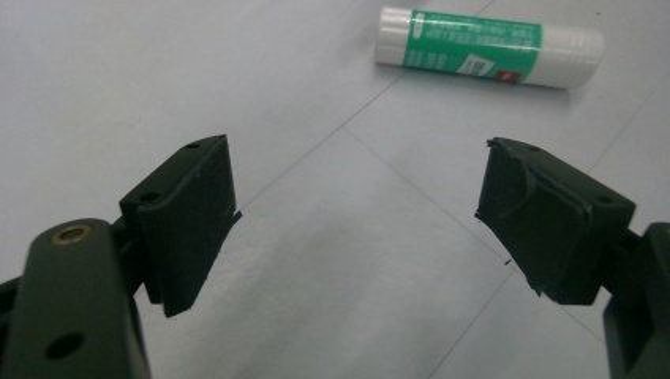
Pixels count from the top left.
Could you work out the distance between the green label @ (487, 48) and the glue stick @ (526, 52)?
0.017m
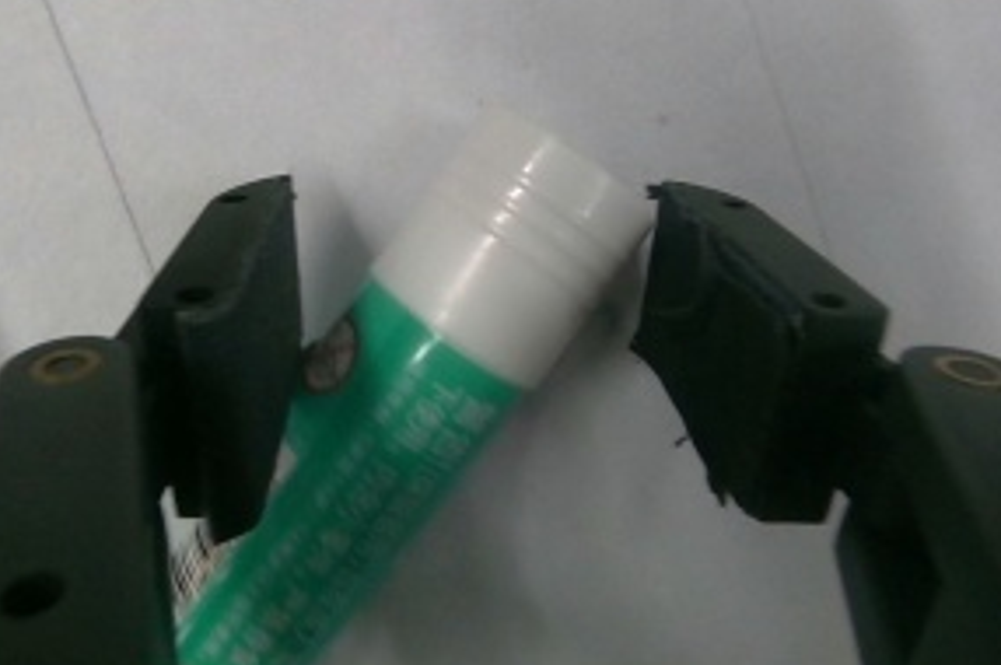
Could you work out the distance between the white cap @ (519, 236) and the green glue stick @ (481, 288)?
0.007m
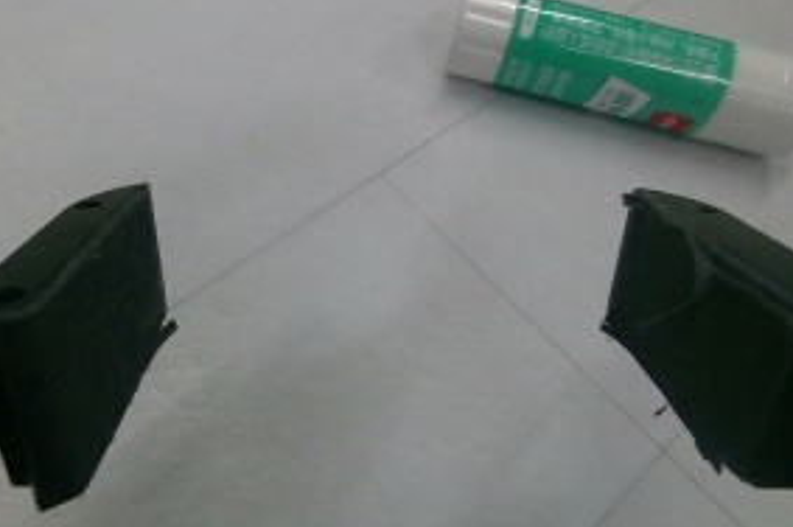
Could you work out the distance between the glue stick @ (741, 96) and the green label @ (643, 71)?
0.025m
